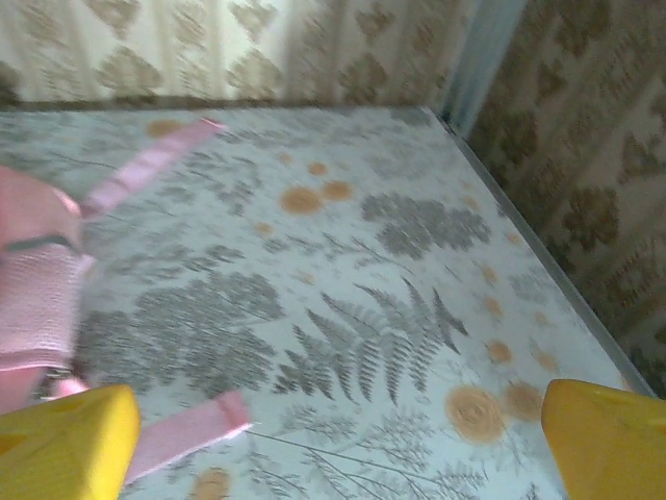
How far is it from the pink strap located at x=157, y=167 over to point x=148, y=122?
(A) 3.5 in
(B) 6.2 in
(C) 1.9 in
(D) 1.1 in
(A)

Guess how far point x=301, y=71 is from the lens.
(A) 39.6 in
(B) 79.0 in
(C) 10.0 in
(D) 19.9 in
(D)

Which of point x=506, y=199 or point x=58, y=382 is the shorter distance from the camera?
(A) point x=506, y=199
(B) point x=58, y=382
(B)

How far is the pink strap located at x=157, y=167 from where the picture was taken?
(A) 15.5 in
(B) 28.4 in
(A)

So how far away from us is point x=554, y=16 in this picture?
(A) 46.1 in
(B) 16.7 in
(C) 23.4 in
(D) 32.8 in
(B)

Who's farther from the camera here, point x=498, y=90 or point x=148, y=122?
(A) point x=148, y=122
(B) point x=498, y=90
(B)

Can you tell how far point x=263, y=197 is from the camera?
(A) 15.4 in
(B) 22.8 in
(A)

